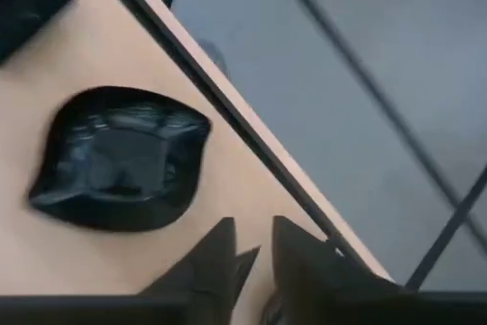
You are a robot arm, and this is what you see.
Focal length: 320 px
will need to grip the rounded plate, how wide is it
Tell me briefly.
Approximately 0.087 m.

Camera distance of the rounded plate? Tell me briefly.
Approximately 0.180 m.

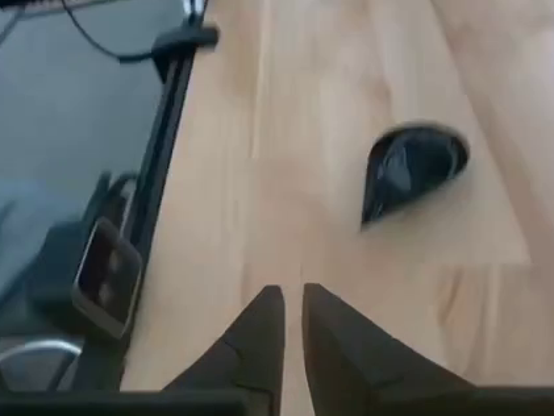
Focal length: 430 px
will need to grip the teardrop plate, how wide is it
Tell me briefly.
Approximately 0.060 m.

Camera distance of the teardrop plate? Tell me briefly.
Approximately 0.233 m.

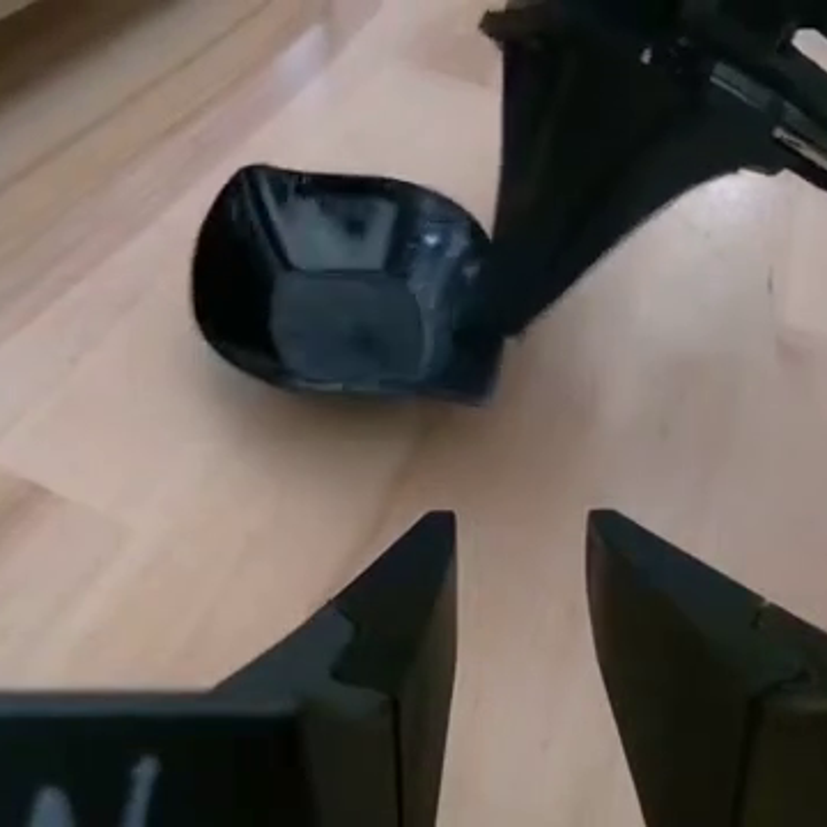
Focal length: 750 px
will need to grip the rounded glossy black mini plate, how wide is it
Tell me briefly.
Approximately 0.078 m.

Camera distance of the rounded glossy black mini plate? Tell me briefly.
Approximately 0.194 m.

